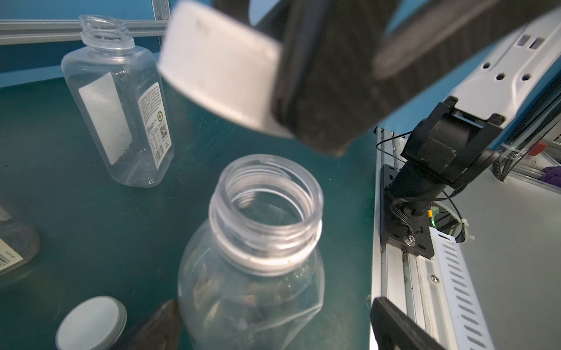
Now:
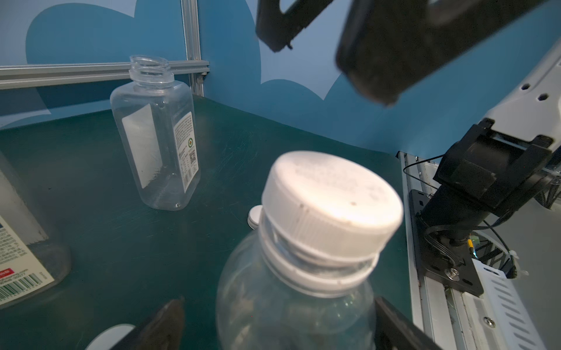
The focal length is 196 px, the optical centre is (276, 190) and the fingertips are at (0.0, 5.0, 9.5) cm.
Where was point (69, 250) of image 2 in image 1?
[37, 229]
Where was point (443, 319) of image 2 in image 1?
[397, 278]
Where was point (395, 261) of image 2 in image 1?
[362, 231]
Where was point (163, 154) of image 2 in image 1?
[130, 128]
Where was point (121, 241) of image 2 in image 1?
[93, 218]
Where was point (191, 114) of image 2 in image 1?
[159, 84]
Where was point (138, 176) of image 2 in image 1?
[105, 152]
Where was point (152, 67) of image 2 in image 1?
[108, 30]
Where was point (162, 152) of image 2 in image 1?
[129, 126]
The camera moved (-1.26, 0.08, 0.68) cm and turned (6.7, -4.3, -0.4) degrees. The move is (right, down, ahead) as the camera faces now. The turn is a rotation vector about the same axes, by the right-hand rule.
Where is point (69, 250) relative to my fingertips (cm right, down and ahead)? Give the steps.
Same point in image 1: (37, 229)
Lens distortion: small
With the camera's turn undone = (37, 229) rotated by (-6.7, 4.3, 0.4) degrees = (64, 248)
Shift in x = 64 − 69 = -5 px, too small to triangulate
Depth ≈ 19.9 cm
Right of the camera ≈ -21.1 cm
Down from the camera ≈ 5.6 cm
Offset = (right, down, depth) − fingertips = (-21.1, 5.6, 19.9) − (0.0, 5.0, 9.5) = (-21.1, 0.6, 10.4) cm
Between the fingers? no
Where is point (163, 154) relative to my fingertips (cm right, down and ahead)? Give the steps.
Same point in image 1: (130, 128)
Lens distortion: small
With the camera's turn undone = (130, 128) rotated by (-6.7, 4.3, 0.4) degrees = (156, 154)
Shift in x = 156 − 163 = -7 px, too small to triangulate
Depth ≈ 21.0 cm
Right of the camera ≈ -12.1 cm
Down from the camera ≈ -3.7 cm
Offset = (right, down, depth) − fingertips = (-12.1, -3.7, 21.0) − (0.0, 5.0, 9.5) = (-12.1, -8.7, 11.5) cm
Between the fingers? no
